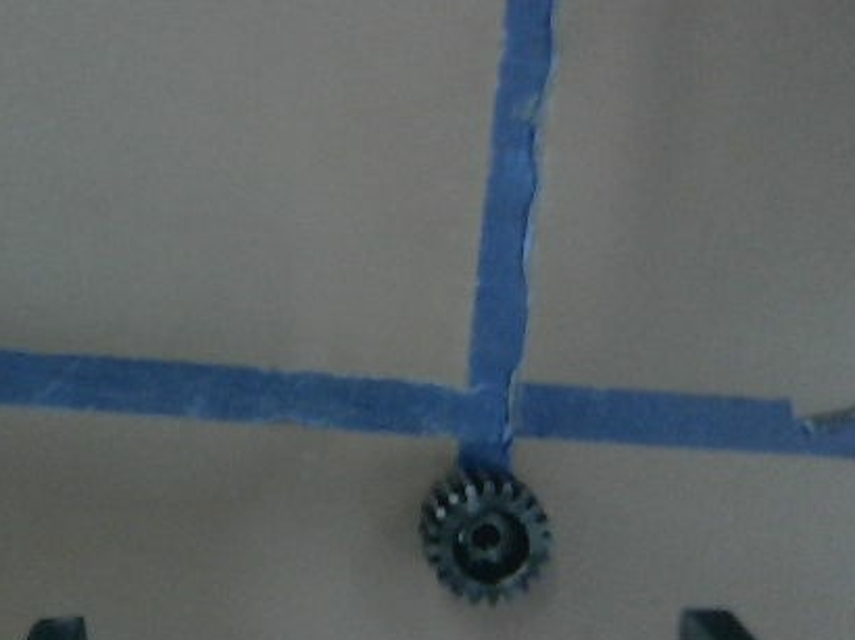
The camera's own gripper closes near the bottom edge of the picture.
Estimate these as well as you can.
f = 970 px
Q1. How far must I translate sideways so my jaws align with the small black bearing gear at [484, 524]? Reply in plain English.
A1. My estimate is 2.0 centimetres to the right.

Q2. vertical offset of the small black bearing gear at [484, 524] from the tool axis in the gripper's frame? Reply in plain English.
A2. 1.3 centimetres up relative to the gripper axis.

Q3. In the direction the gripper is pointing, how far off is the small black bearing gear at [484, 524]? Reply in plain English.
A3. 1.5 centimetres from the fingertips.

